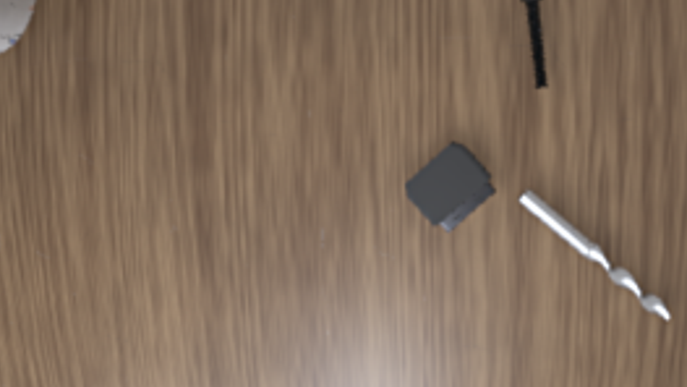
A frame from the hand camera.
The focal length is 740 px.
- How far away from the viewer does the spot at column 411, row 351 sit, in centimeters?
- It's about 41.5 cm away.
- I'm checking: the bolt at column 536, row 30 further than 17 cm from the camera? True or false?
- True.
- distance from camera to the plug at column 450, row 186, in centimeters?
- The depth is 38.8 cm.
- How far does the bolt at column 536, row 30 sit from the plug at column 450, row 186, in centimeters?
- I'd say 9.5 cm.
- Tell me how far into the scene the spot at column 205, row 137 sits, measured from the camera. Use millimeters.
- About 422 mm from the camera.
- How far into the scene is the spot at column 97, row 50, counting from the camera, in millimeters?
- The camera is 429 mm from the spot at column 97, row 50.
